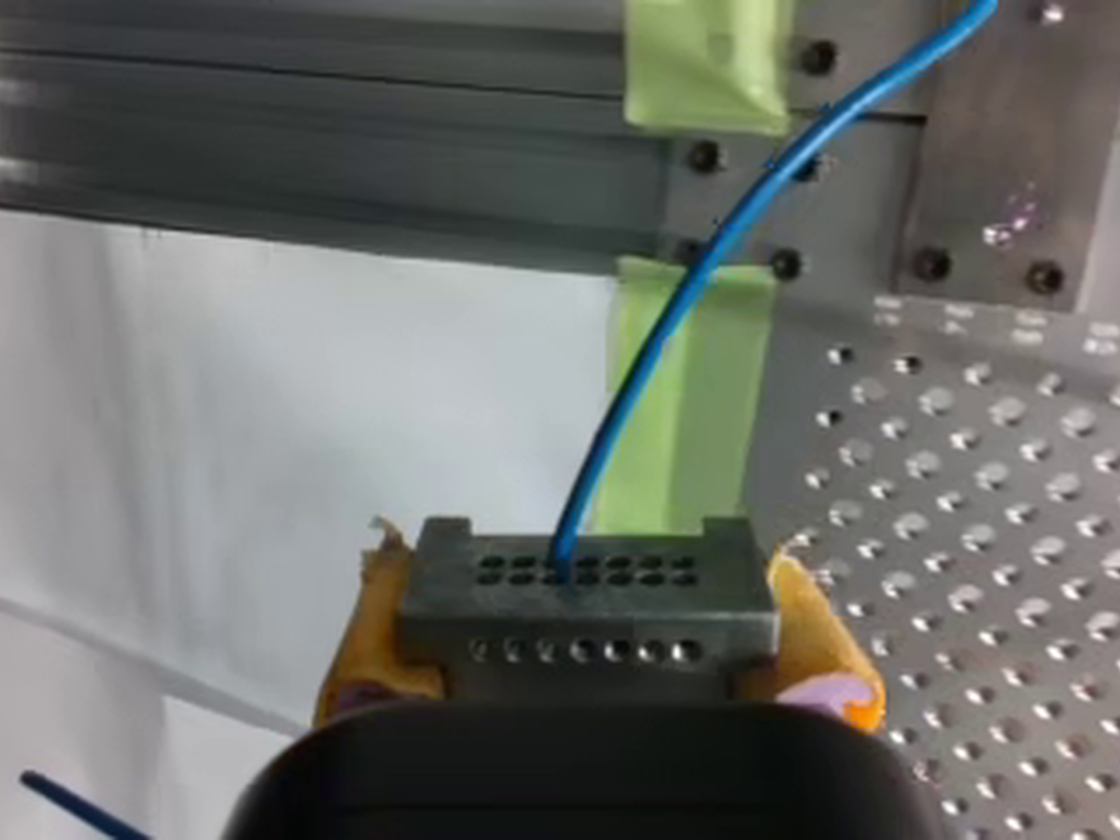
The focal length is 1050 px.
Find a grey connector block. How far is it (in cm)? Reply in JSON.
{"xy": [586, 593], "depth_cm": 12.6}
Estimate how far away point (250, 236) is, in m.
0.39
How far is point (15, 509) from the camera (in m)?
0.46
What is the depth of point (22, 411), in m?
0.45
